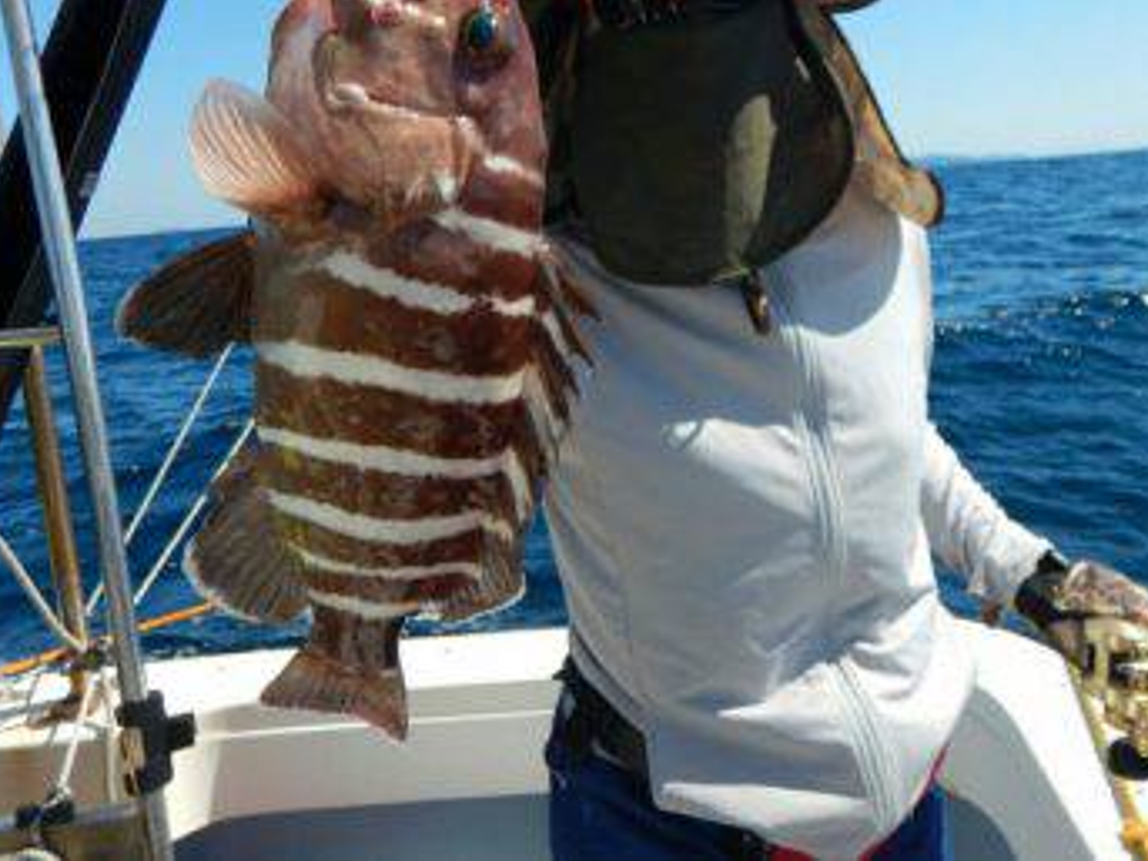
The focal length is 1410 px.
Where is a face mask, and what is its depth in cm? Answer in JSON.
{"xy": [704, 145], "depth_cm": 103.6}
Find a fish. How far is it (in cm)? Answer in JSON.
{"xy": [379, 299], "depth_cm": 81.5}
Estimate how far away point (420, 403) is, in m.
0.82
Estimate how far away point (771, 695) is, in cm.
107.0
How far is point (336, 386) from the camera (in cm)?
81.4
